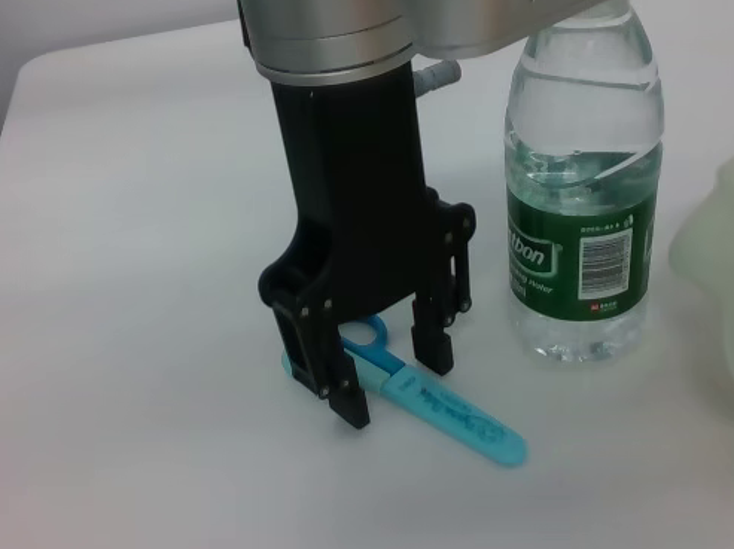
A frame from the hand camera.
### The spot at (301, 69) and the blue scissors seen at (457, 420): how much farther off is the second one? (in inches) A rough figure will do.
4 inches

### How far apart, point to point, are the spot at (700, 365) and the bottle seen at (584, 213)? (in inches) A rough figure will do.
4 inches

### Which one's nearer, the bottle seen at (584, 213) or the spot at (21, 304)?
the bottle seen at (584, 213)

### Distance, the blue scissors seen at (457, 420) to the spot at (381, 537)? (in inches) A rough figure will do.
2 inches

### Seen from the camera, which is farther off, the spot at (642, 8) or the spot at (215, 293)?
the spot at (642, 8)

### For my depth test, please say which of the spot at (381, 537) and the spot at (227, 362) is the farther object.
the spot at (227, 362)

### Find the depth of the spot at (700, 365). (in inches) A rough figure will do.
15 inches

